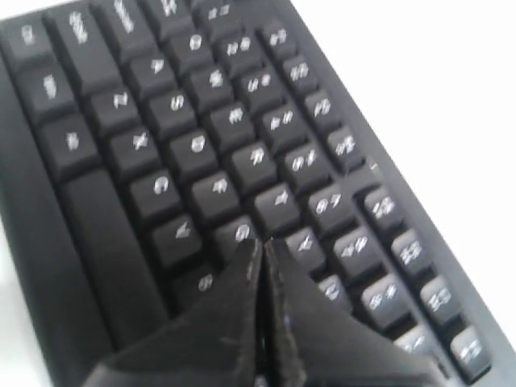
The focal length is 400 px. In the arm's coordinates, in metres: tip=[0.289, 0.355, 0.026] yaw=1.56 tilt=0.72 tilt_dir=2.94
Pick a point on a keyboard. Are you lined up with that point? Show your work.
Keyboard: pixel (174, 131)
Where the gripper would land if it went straight down: (251, 292)
Offset right in the image: about -0.031 m
Offset up in the image: about 0.061 m
Image right, in the arm's axes = (cos(yaw), sin(yaw)) = (cos(1.56), sin(1.56)) = (0.011, 1.000)
Image up, in the arm's axes = (-sin(yaw), cos(yaw)) = (-1.000, 0.011)
Move = offset right * image right + offset up * image up = -0.031 * (0.011, 1.000) + 0.061 * (-1.000, 0.011) = (-0.061, -0.030) m
Target = tip + move = (0.289, 0.355) + (-0.061, -0.030) = (0.228, 0.325) m
Length of the move = sqrt((-0.061)^2 + (-0.030)^2) = 0.068 m
Lined up (within 0.02 m)? 0.068 >= 0.02, so no
